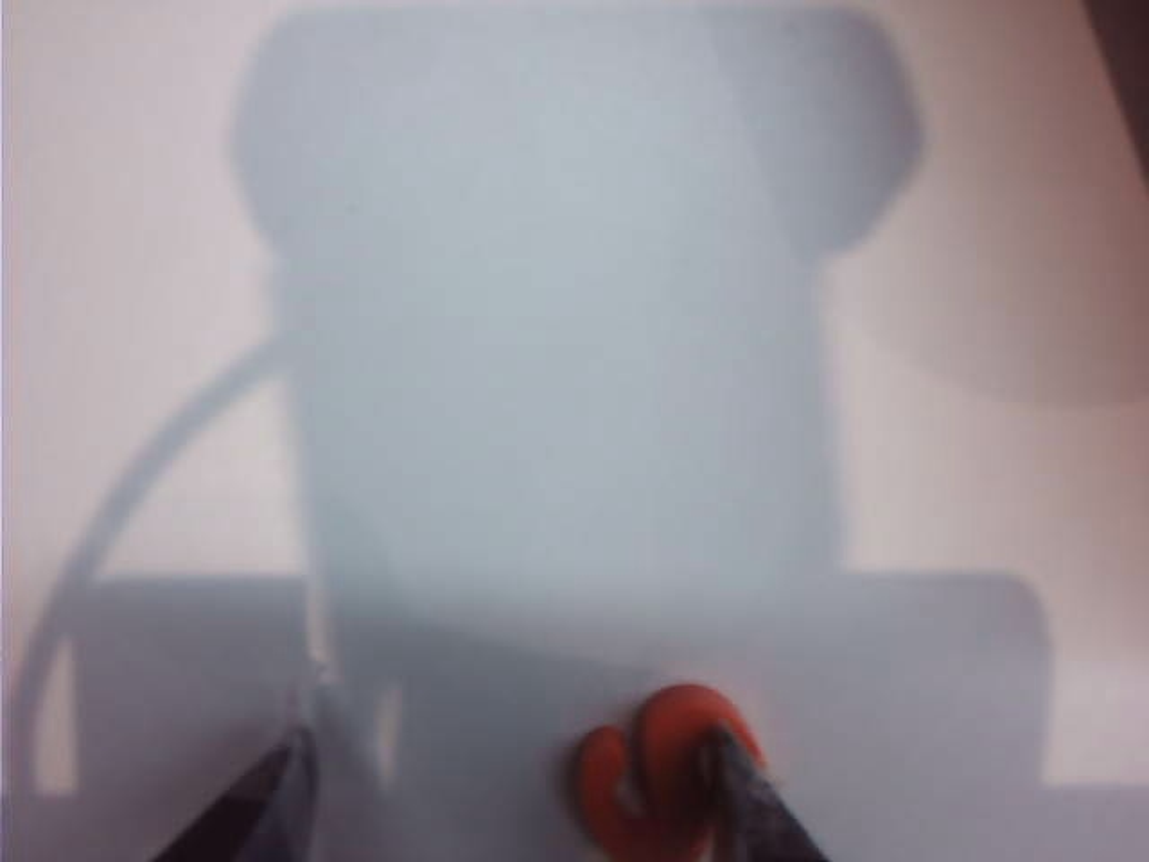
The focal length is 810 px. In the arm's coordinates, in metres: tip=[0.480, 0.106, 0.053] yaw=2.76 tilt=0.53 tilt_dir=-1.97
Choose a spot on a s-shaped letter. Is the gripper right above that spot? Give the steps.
S-shaped letter: at (656, 778)
Spot straight below the gripper: (517, 707)
Error right in the image ≈ 0.018 m
Error up in the image ≈ -0.007 m
Image right, in the arm's axes = (cos(yaw), sin(yaw)) = (cos(2.76), sin(2.76)) = (-0.928, 0.372)
Image up, in the arm's axes = (-sin(yaw), cos(yaw)) = (-0.372, -0.928)
Move = error right × image right + error up × image up = 0.018 × (-0.928, 0.372) + (-0.007) × (-0.372, -0.928) = (-0.014, 0.013) m
New position = tip + move = (0.480, 0.106) + (-0.014, 0.013) = (0.466, 0.119) m
Distance to move = √((-0.014)² + 0.013²) = 0.019 m
Lined up (within 0.02 m)? 0.019 < 0.02, so yes
